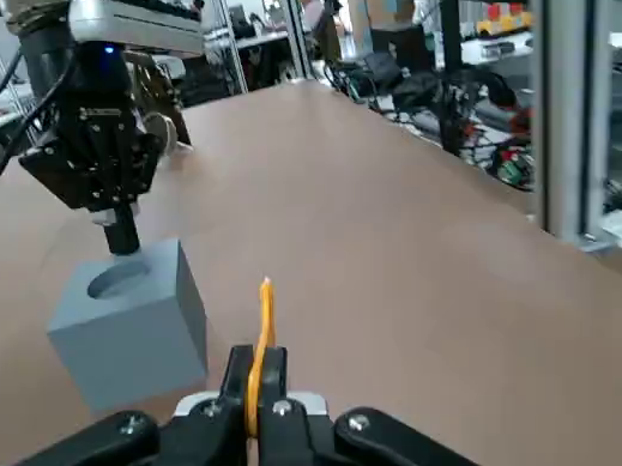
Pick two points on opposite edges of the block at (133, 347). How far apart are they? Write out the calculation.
Real size: about 11.2 cm
Edge pixels: (107, 260), (149, 398)
Apparent size = sqrt((149 - 107)^2 + (398 - 260)^2) = 144 px
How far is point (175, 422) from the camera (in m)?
0.105
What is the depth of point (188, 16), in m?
0.355
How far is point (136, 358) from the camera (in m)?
0.325
